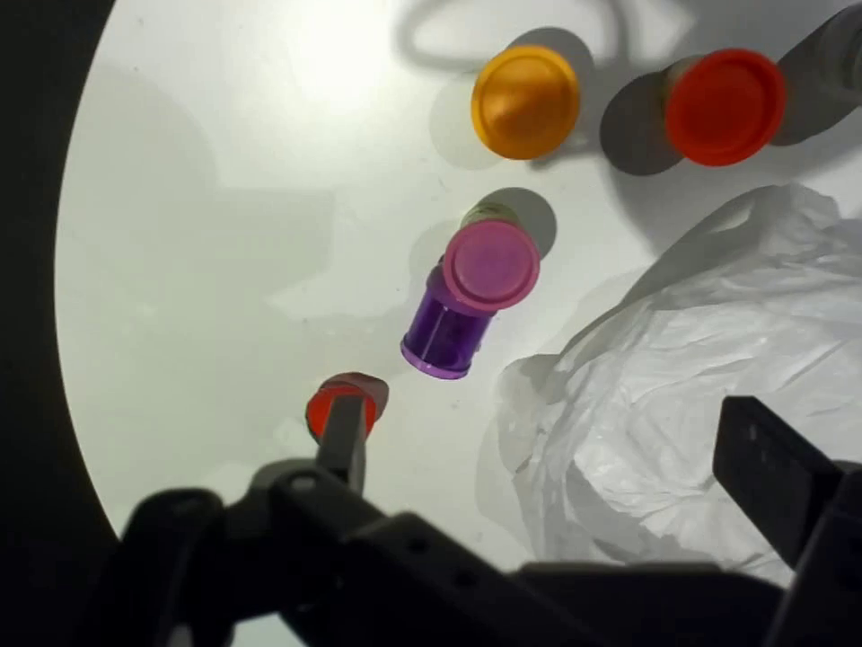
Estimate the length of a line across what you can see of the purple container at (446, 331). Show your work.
Real size ≈ 4.2 cm
Opposite edges: (417, 311), (480, 339)
Size in the image = √((480 - 417)² + (339 - 311)²) = 69 px
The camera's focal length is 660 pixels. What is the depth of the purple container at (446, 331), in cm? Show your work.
Depth = focal length × real size / size in the image = 660 × 4.2 / 69 = 40.2 cm
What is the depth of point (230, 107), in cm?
37.4
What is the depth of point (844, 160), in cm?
35.8
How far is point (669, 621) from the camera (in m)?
0.086
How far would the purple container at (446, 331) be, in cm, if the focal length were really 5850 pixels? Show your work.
Depth = focal length × real size / size in the image = 5850 × 4.2 / 69 = 356.1 cm
